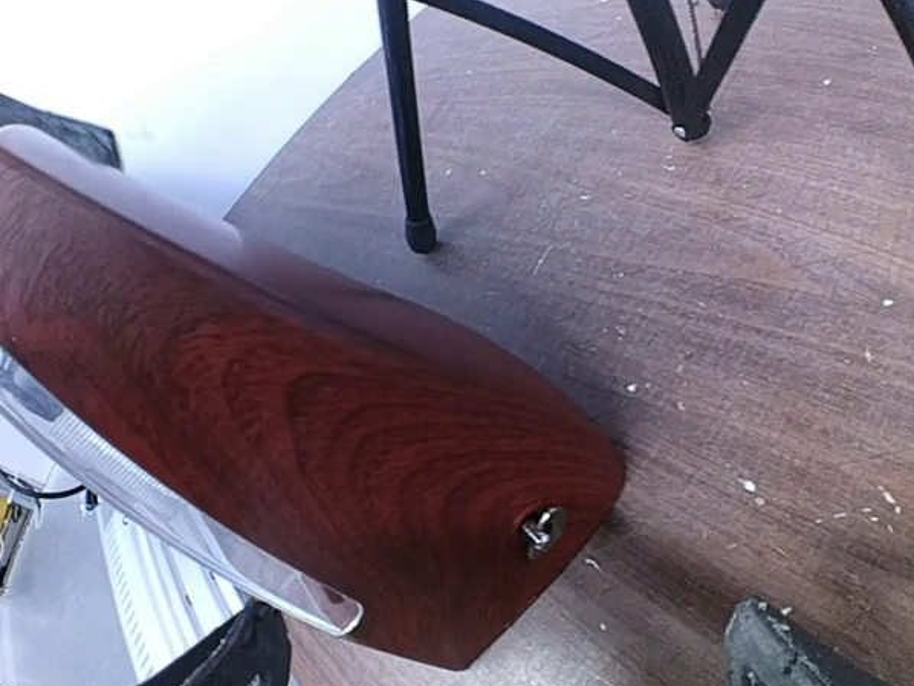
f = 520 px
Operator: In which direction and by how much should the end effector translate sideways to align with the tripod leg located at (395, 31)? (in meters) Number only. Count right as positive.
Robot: -0.046
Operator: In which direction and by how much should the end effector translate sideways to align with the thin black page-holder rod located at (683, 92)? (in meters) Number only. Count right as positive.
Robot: 0.087
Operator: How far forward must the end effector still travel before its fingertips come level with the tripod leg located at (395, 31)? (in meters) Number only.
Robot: 0.168
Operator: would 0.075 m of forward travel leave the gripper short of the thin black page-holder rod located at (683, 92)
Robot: Yes.
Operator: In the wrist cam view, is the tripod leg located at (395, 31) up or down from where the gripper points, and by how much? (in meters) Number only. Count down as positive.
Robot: -0.141
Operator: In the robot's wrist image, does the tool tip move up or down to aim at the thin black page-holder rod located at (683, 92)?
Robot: up
